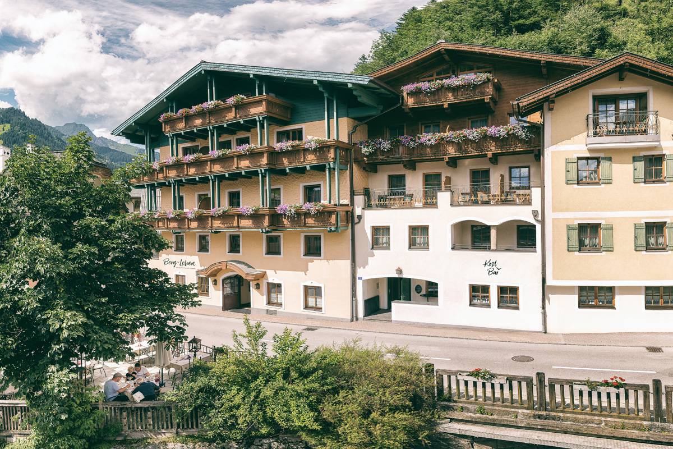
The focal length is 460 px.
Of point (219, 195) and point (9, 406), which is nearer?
point (9, 406)

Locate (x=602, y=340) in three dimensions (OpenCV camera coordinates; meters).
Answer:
(11.56, 5.04, 20.06)

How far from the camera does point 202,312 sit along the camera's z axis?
3028cm

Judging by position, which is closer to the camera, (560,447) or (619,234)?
(560,447)

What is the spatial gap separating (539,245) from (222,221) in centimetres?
1779

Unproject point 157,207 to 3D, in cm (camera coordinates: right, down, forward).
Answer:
(-1369, -127, 3531)

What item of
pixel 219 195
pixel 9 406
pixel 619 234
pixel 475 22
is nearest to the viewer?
pixel 9 406

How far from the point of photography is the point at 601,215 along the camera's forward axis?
20750mm

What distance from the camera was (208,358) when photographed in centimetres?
1688

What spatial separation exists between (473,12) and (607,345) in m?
33.1

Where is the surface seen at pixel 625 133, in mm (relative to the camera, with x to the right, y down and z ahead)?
(12893, -4064, 20547)

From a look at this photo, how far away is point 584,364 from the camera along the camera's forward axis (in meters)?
17.1

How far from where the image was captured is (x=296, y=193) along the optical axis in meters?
27.5

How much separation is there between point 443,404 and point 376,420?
2.52 meters

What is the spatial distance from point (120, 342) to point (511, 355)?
14.5 meters

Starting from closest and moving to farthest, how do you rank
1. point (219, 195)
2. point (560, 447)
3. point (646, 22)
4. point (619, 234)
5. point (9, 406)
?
point (560, 447) < point (9, 406) < point (619, 234) < point (219, 195) < point (646, 22)

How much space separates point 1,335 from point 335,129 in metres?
18.0

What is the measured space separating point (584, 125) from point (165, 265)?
2777 cm

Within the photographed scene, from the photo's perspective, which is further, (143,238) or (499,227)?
(499,227)

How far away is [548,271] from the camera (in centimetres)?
2105

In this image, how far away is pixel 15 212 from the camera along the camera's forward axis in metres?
12.5

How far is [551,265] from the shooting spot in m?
21.0

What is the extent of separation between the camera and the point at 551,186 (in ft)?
69.5
